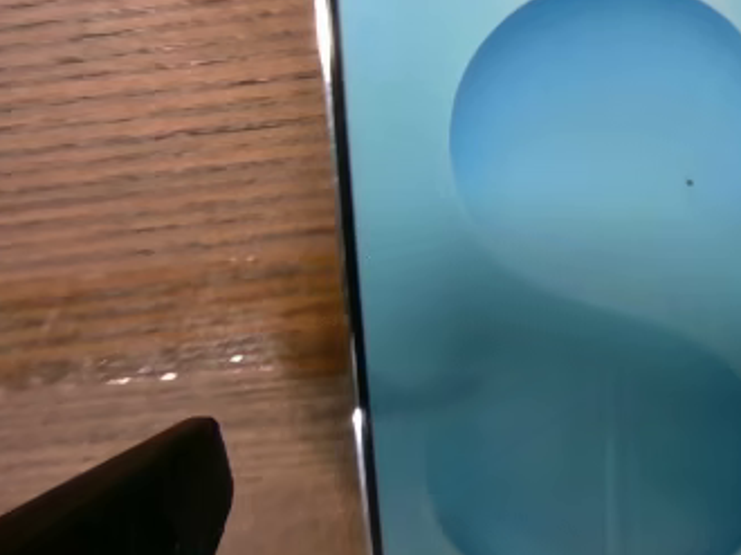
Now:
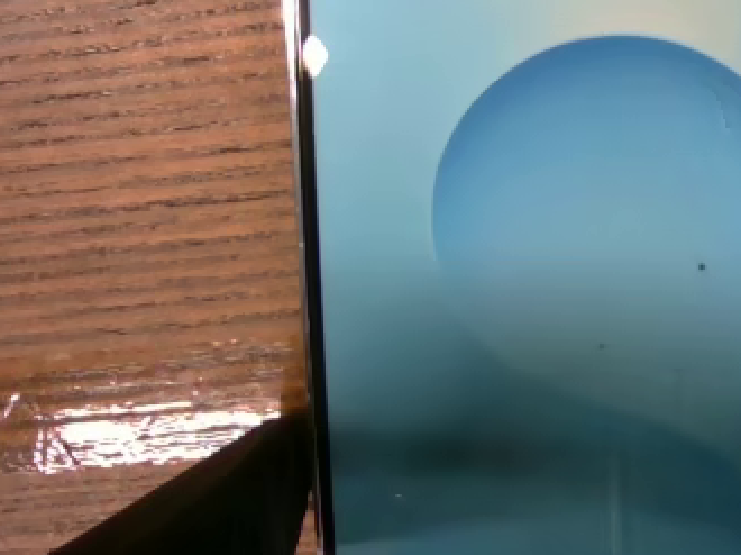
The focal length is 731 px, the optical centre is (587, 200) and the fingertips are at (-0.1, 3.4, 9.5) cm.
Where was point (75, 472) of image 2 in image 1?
[108, 386]
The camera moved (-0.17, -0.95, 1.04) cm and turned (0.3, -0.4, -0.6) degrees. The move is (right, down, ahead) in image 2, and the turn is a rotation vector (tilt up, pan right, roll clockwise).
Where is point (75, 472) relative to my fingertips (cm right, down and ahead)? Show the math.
Same point in image 1: (108, 386)
Lens distortion: small
With the camera's turn undone = (108, 386) rotated by (-0.3, 0.4, 0.6) degrees = (113, 384)
Disparity in y = 384 - 472 = -88 px
Pixels from centre = 384 - 200 = 184 px
Depth = (focal length × move down - pixels from centre × move ahead) / disparity = (731 × (-0.95) - 184 × 1.04) / (-88) = (-694.45 - 191.36) / (-88) = -885.81 / (-88) = 10.1 cm
Right of the camera = (x - centre x) × depth / focal length = (75 - 587) × 10.1 / 731 = -7.1 cm
Down from the camera = (y - centre y) × depth / focal length = (472 - 200) × 10.1 / 731 = 3.8 cm
Offset = (right, down, depth) - fingertips = (-7.1, 3.8, 10.1) - (-0.1, 3.4, 9.5) = (-7.0, 0.4, 0.6) cm
Between the fingers? no
